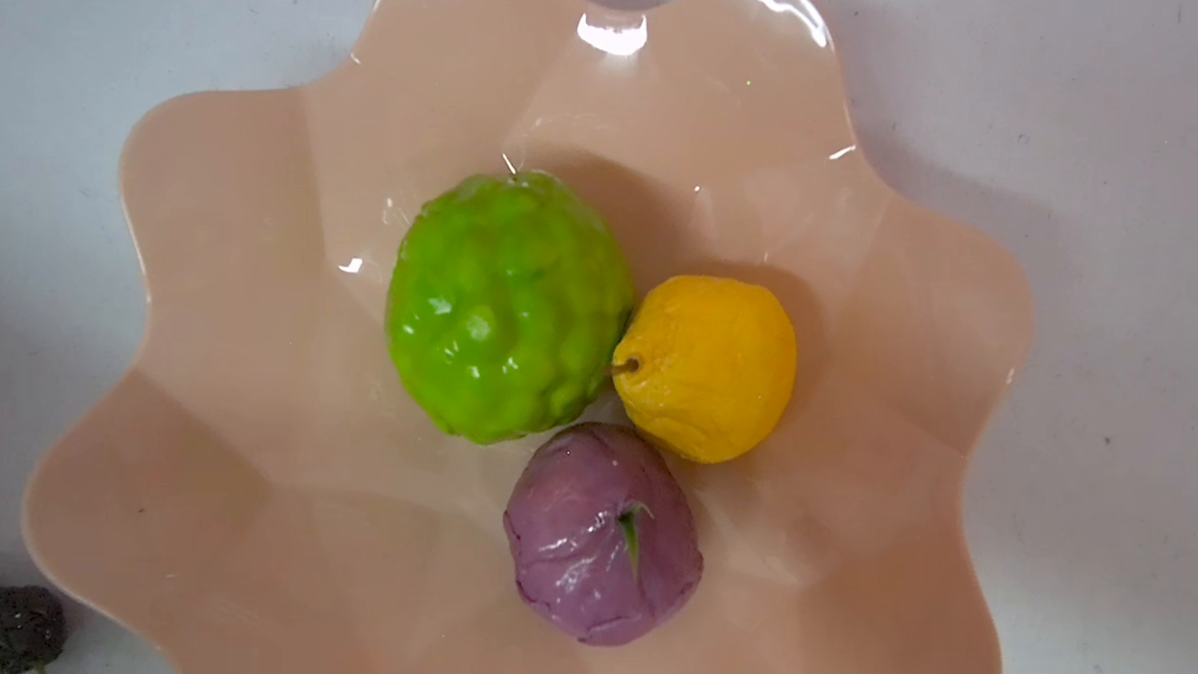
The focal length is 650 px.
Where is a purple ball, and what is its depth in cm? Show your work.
Location: (597, 512)
Edges: (512, 554), (690, 513)
Apparent size = sqrt((690 - 512)^2 + (554 - 513)^2) = 183 px
True size: about 4.9 cm
Depth = focal length * true size / apparent size = 650 * 4.9 / 183 = 17.4 cm
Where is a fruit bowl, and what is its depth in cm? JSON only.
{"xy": [257, 505], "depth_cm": 19.8}
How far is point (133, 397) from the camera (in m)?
0.183
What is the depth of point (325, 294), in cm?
21.0
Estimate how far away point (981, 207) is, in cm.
23.8
